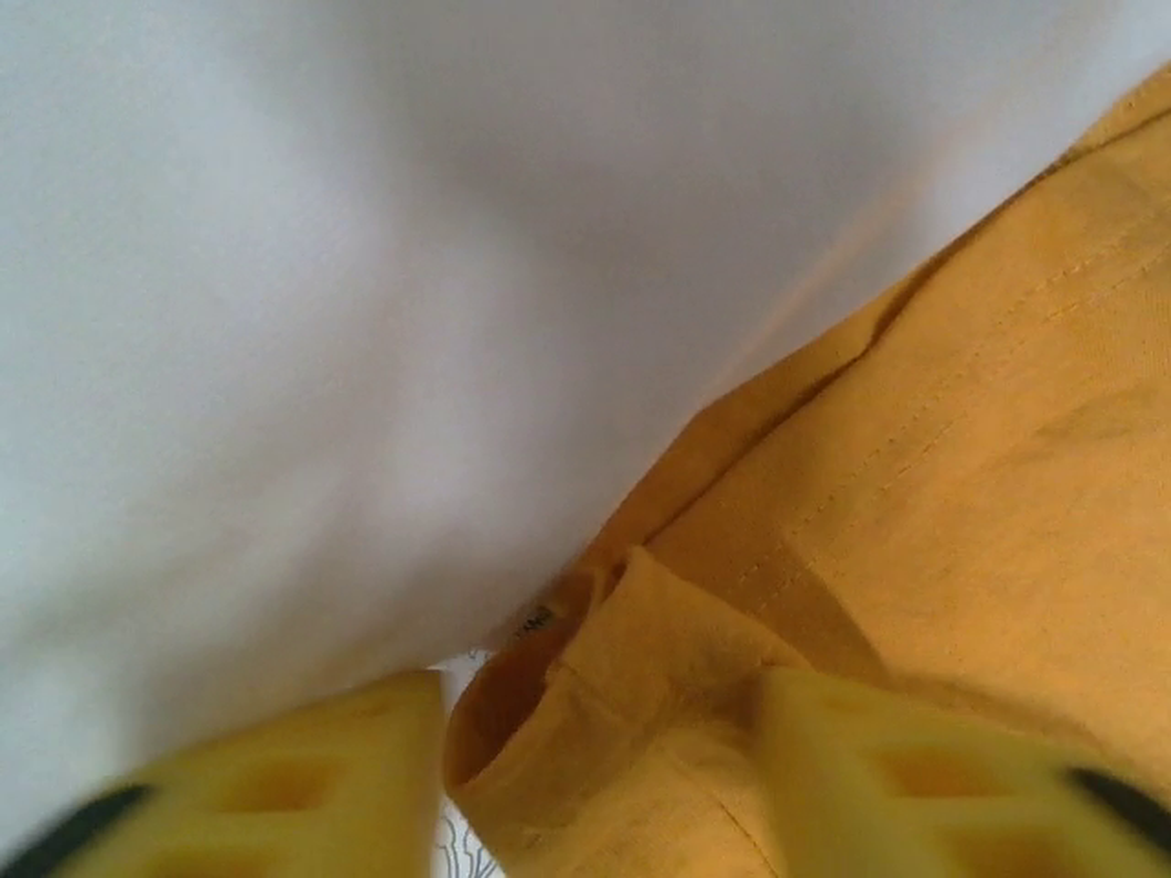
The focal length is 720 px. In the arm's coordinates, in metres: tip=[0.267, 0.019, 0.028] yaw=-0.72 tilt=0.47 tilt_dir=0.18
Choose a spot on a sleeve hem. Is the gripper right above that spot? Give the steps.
Sleeve hem: at (677, 695)
Going straight down, the gripper lands at: (600, 694)
Gap right in the picture ≈ 0.011 m
Gap up in the picture ≈ -0.002 m
Picture right, in the arm's axes = (cos(yaw), sin(yaw)) = (cos(-0.72), sin(-0.72)) = (0.752, -0.659)
Picture up, in the arm's axes = (-sin(yaw), cos(yaw)) = (0.659, 0.752)
Move = gap right * picture right + gap up * picture up = 0.011 * (0.752, -0.659) + (-0.002) * (0.659, 0.752) = (0.007, -0.009) m
Goal = tip + move = (0.267, 0.019) + (0.007, -0.009) = (0.274, 0.010) m
Length of the move = sqrt(0.007^2 + (-0.009)^2) = 0.011 m
Lined up (within 0.02 m)? 0.011 < 0.02, so yes
